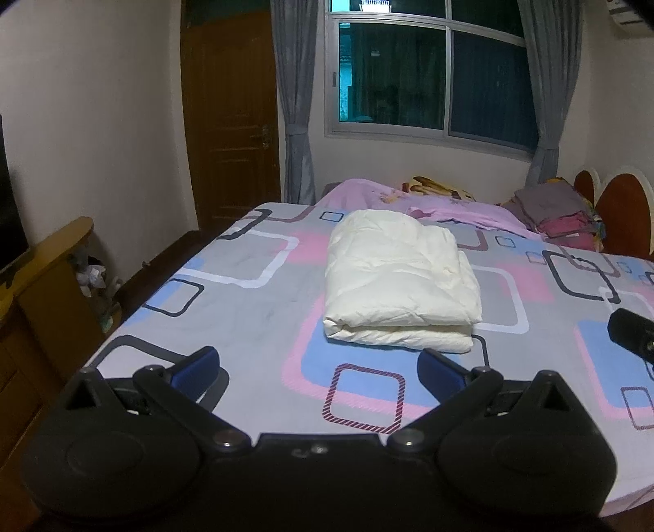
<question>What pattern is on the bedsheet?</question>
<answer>It has overlapping rounded squares in pink, blue, white and dark tones on a grey background.</answer>
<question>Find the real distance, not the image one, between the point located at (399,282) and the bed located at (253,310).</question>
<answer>24.4 centimetres.</answer>
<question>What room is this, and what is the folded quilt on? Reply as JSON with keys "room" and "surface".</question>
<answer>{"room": "bedroom", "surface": "bed"}</answer>
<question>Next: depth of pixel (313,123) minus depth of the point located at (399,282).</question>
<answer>157.9 centimetres.</answer>
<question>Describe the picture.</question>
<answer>A folded cream-coloured quilt lies on a bed in a bedroom with a window, grey curtains and a wooden door, with a black gripper in the foreground.</answer>
